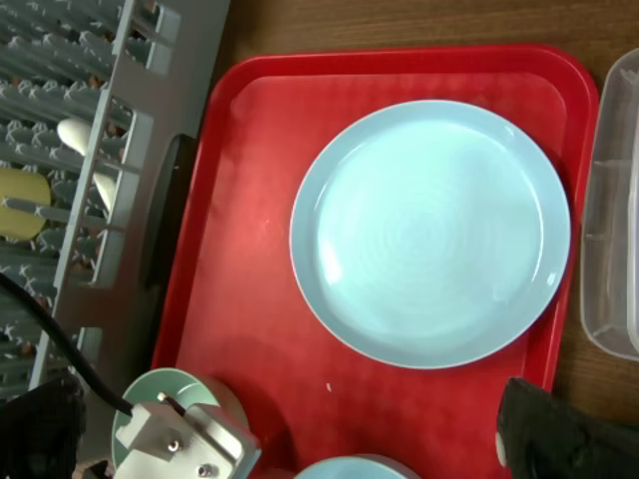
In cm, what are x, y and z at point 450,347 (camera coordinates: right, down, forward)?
(8.5, 7.1, 28.7)

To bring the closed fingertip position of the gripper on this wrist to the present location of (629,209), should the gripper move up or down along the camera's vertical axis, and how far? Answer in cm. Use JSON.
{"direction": "up", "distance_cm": 4.7}

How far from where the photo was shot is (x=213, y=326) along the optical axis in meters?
0.370

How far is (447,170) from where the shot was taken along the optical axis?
1.026 ft

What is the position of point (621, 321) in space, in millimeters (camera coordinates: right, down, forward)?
(173, 47, 258)

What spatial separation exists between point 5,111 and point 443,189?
49.5 cm

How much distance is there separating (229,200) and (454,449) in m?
0.259

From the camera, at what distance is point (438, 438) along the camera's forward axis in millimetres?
294

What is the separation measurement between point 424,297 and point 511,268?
0.059 metres

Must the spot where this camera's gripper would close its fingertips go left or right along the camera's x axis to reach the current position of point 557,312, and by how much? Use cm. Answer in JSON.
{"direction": "right", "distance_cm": 14.8}

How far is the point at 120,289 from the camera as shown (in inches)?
14.14

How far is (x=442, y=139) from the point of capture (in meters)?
0.316

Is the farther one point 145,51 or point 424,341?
point 145,51

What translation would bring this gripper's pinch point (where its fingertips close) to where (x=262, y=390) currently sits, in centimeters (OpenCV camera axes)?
(-4.0, 8.7, 25.1)

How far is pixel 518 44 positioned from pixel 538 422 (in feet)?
0.943

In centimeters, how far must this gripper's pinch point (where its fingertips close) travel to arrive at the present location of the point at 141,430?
14.2

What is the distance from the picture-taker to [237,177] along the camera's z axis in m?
0.381

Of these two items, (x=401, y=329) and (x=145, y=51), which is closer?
(x=401, y=329)

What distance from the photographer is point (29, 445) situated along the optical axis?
2.86 inches

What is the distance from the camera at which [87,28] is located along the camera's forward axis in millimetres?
452

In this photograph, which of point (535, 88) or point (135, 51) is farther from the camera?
point (135, 51)

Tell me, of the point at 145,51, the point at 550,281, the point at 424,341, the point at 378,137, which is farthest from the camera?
the point at 145,51

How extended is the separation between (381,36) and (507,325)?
0.785ft

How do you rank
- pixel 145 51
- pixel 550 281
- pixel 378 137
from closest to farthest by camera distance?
1. pixel 550 281
2. pixel 378 137
3. pixel 145 51

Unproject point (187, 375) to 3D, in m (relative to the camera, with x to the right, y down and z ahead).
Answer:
(-0.103, 0.106, 0.328)

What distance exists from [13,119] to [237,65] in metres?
0.305

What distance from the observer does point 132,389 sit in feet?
1.139
